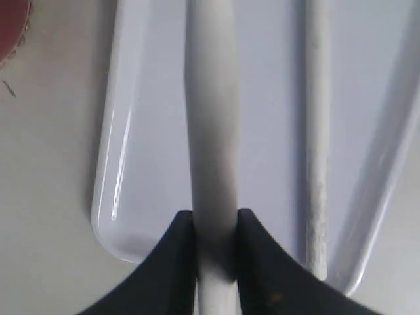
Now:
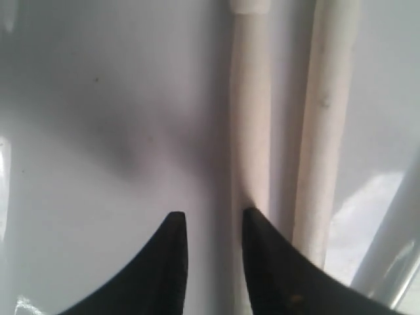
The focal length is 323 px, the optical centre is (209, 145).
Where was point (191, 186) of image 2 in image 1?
[241, 111]
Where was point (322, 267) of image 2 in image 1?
[331, 171]
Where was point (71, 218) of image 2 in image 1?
[167, 133]
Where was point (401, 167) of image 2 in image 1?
[382, 98]
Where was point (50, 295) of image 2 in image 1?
[149, 189]
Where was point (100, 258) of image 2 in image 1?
[182, 162]
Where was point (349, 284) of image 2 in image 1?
[353, 190]
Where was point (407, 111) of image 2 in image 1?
[381, 59]
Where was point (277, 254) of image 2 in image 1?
on the gripper
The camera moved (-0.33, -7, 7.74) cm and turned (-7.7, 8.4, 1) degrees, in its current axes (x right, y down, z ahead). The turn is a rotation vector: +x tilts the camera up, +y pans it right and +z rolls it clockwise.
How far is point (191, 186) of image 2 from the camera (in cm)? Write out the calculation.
In image 1: (241, 111)
Lens distortion: small
With the camera's turn undone = (241, 111) rotated by (7.7, -8.4, -1) degrees = (193, 66)
Parallax in y = 66 − 186 = -120 px
Pixels from centre = 66 − 145 = -79 px
Depth = (focal length × move down − pixels from centre × move ahead) / parallax = (323 × (-7) − (-79) × 7.74) / (-120) = (-2261 − (-611.46)) / (-120) = -1649.54 / (-120) = 13.7 cm
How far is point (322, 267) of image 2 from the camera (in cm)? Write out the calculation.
In image 1: (331, 171)
Lens distortion: small
With the camera's turn undone = (331, 171) rotated by (7.7, -8.4, -1) degrees = (279, 126)
Parallax in y = 126 − 267 = -141 px
Pixels from centre = 126 − 145 = -19 px
Depth = (focal length × move down − pixels from centre × move ahead) / parallax = (323 × (-7) − (-19) × 7.74) / (-141) = (-2261 − (-147.06)) / (-141) = -2113.94 / (-141) = 15.0 cm
